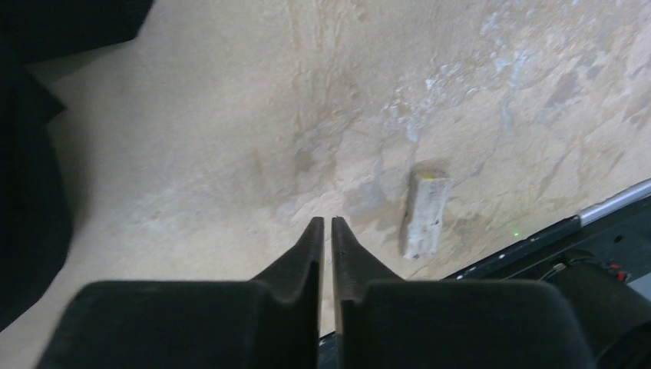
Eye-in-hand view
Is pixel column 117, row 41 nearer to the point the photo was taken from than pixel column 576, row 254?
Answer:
yes
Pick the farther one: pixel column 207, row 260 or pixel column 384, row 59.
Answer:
It's pixel column 207, row 260.
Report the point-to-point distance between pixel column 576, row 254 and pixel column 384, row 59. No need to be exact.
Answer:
Roughly 19 centimeters.
